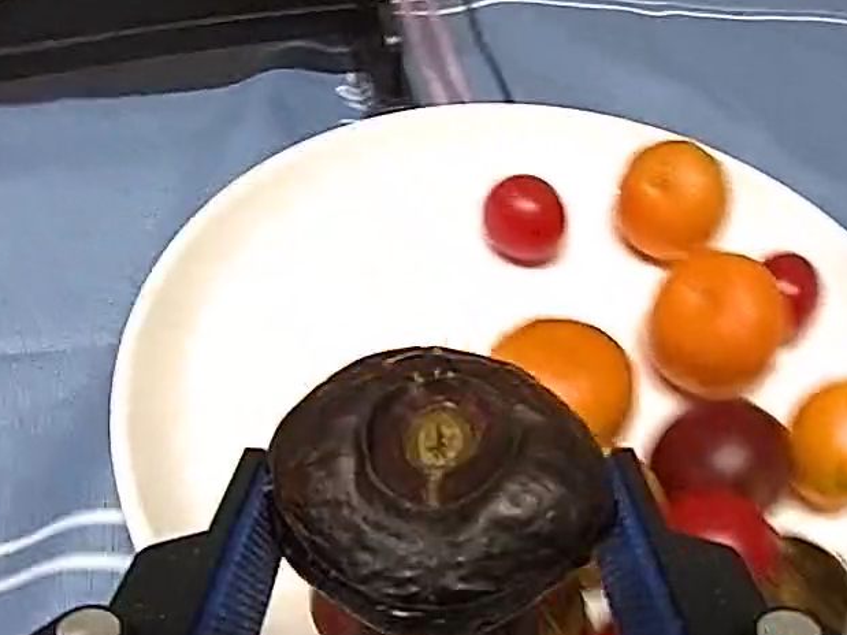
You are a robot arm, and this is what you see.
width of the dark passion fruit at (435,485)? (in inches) 1.6 inches.
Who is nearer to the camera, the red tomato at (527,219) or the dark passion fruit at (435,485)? The dark passion fruit.
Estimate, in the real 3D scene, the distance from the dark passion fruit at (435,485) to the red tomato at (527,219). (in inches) 7.4 inches.
